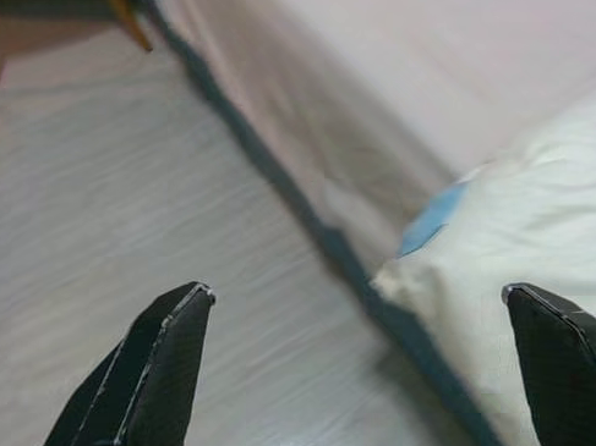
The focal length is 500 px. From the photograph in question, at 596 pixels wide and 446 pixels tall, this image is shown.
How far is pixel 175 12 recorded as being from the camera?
33.58 inches

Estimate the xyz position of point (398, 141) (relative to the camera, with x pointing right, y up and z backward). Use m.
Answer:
(0.098, 0.079, -0.482)

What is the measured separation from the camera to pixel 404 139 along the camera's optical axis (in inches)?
18.69

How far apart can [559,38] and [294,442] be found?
2.022 feet

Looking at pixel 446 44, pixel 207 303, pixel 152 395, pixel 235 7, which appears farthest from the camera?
pixel 235 7

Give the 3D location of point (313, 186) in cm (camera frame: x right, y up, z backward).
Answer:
(2.2, 4.9, -67.6)

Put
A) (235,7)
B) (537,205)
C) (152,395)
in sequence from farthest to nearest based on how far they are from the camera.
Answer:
(235,7)
(537,205)
(152,395)

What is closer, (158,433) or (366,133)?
(158,433)

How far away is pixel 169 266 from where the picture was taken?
0.877m

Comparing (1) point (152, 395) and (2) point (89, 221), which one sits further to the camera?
(2) point (89, 221)

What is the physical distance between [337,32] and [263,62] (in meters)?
0.156

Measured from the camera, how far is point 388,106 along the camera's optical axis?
482mm

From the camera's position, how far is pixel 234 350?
79.9cm

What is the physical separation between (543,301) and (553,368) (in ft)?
0.046

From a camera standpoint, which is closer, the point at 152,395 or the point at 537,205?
the point at 152,395

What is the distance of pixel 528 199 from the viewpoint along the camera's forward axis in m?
0.329

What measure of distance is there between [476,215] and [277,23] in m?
0.375

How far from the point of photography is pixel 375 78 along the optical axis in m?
0.495

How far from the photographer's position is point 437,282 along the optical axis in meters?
0.348

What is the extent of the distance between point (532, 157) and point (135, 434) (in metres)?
0.347

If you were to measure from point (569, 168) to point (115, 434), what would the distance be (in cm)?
35.0

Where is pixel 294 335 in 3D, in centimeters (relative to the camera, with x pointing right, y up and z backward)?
(-0.5, -18.3, -80.8)

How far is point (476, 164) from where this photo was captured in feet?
1.366
